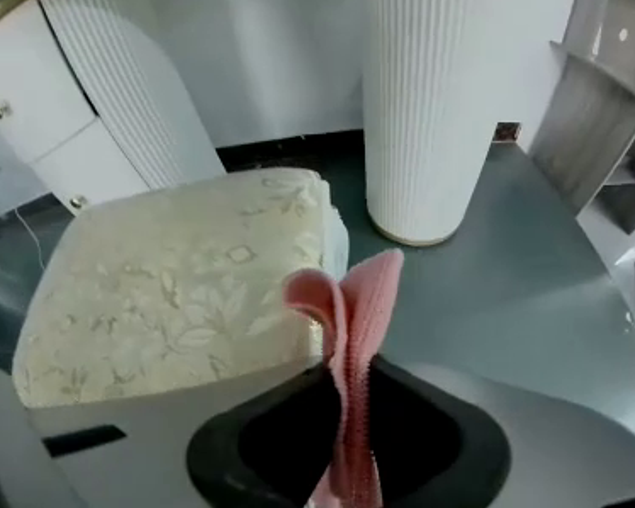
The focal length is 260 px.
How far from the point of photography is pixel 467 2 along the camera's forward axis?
0.621ft

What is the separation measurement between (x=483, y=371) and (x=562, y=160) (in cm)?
79.5

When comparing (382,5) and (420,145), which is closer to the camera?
(382,5)

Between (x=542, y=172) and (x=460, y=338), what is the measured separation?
31.75 inches

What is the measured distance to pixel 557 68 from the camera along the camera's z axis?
1.682ft

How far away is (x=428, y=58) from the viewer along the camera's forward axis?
10.71 inches

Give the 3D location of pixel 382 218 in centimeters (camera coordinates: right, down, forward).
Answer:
(16.5, -8.9, 62.4)

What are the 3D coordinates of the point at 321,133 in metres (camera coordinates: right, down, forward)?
(0.007, -0.427, 0.844)

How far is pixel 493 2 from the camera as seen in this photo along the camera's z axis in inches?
7.09

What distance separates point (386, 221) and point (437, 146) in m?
0.256

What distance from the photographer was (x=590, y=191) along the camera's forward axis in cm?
51.4

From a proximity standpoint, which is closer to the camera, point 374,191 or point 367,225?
point 374,191

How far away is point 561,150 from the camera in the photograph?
61.4 centimetres

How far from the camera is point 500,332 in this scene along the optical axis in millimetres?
469

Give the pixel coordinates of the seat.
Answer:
(185, 284)

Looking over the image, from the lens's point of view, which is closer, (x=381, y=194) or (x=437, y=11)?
(x=437, y=11)

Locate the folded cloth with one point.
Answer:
[352, 352]

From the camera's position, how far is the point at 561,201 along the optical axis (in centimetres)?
59.6

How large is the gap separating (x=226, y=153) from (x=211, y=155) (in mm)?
349
